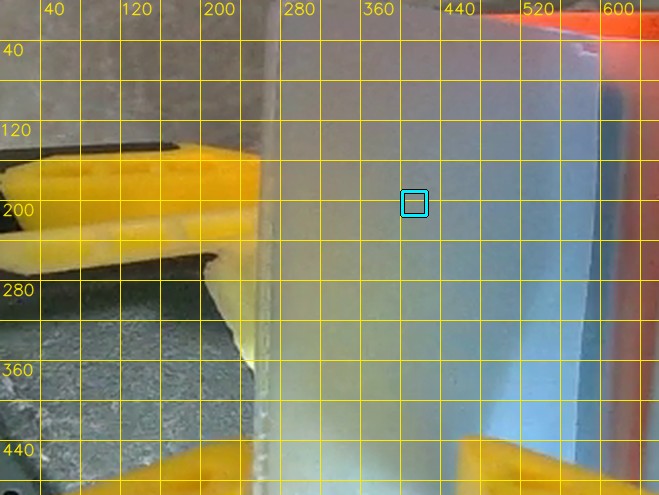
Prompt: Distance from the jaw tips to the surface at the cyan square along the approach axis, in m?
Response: Around 0.012 meters.

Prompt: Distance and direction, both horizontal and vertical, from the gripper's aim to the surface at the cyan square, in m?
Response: Right: 0.006 meters, then up: 0.030 meters.

